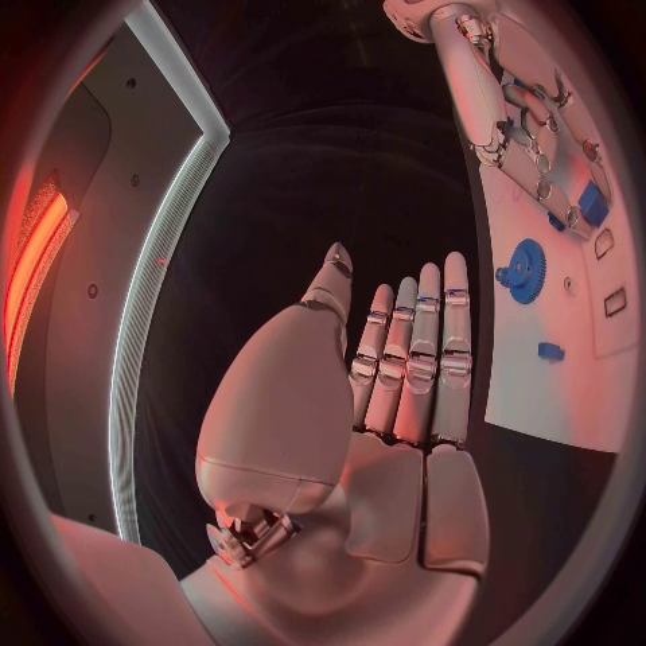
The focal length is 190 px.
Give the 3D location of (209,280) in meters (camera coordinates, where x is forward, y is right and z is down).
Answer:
(0.759, -0.553, -0.170)

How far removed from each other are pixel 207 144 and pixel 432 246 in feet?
4.920

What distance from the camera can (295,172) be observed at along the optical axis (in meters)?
0.768

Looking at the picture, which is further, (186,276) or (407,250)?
(186,276)

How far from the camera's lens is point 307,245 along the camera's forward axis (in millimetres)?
664

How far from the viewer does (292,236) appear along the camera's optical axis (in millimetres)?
689

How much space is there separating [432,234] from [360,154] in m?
0.471

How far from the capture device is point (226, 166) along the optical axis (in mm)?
940

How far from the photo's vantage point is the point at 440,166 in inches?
24.36

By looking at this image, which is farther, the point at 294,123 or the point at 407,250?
the point at 294,123

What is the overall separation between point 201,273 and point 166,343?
37.1cm

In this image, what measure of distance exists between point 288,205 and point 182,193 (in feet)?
2.689

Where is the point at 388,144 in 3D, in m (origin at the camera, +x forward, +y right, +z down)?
(0.695, 0.302, -0.704)

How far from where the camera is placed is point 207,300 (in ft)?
2.420

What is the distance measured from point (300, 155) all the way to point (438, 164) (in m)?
0.676

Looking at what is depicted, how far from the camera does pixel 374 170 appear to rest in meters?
0.676

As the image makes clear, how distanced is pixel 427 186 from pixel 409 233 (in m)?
0.237

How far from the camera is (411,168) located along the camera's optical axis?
25.32 inches

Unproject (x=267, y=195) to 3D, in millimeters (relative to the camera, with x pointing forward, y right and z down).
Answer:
(776, -284, -501)

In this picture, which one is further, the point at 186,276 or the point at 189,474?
the point at 186,276

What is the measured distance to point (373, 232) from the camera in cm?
61.6
